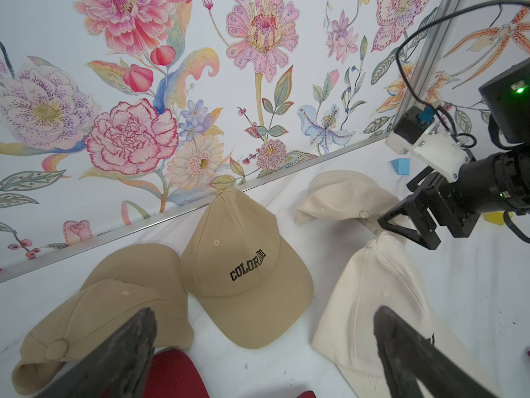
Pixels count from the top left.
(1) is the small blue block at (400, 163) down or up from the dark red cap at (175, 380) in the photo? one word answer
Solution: Up
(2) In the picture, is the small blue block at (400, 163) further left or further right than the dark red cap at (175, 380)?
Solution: Right
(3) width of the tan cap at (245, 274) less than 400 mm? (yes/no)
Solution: Yes
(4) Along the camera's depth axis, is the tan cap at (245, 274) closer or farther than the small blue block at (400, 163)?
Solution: Closer
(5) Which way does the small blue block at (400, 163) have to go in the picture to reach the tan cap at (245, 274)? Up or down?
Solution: Down
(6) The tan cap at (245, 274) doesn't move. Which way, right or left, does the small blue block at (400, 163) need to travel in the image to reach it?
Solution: Left
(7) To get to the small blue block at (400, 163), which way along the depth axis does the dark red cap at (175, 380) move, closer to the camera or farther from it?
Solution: Farther
